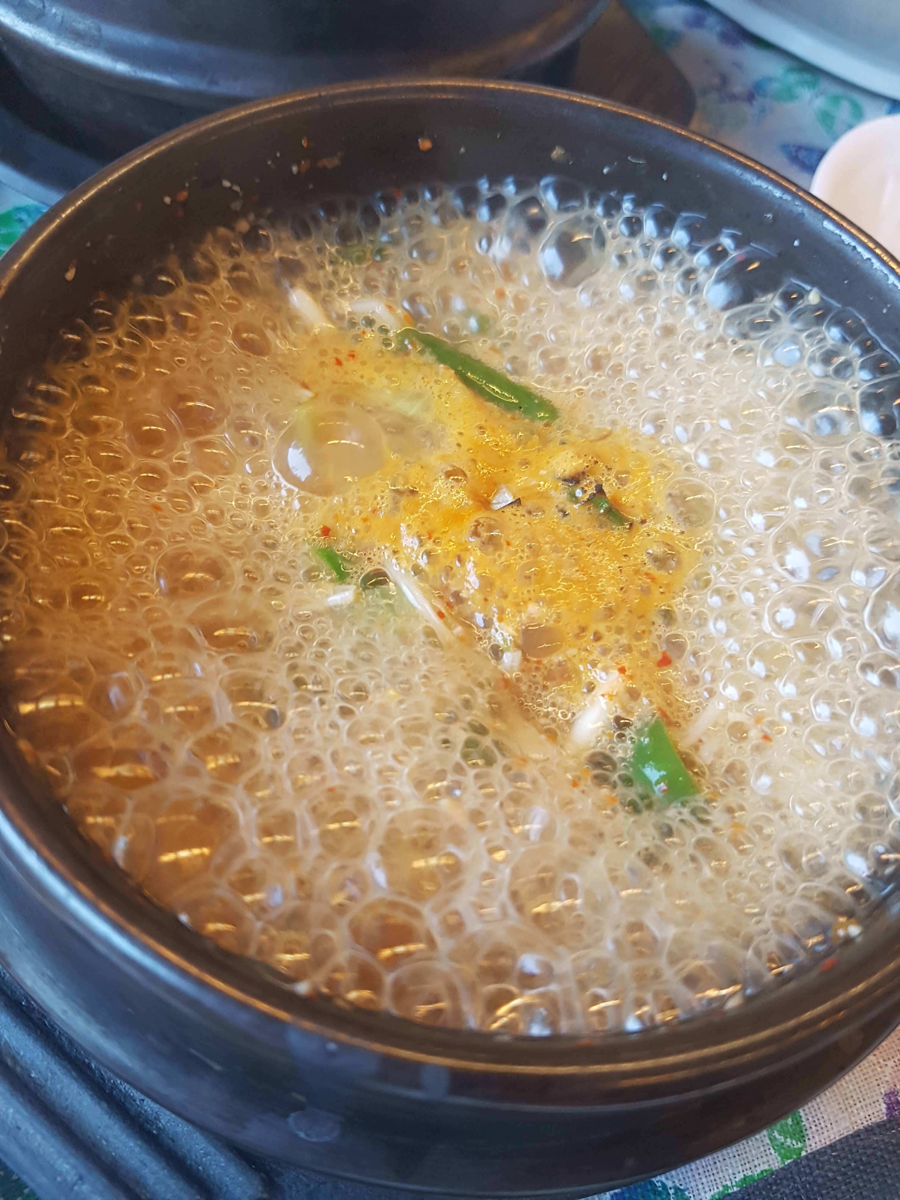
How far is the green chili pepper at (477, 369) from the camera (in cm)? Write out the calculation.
Endpoints: (400, 330), (554, 420)
Real size ≈ 3.1 cm
Size in the image = √((554 − 400)² + (420 − 330)²) = 178 px
Focal length ≈ 900 px
Distance = focal length × real size / size in the image = 900 × 3.1 / 178 = 15.7 cm
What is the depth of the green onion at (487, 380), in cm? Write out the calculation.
Endpoints: (400, 330), (552, 421)
Real size ≈ 3.1 cm
Size in the image = √((552 − 400)² + (421 − 330)²) = 177 px
Distance = focal length × real size / size in the image = 900 × 3.1 / 177 = 15.8 cm
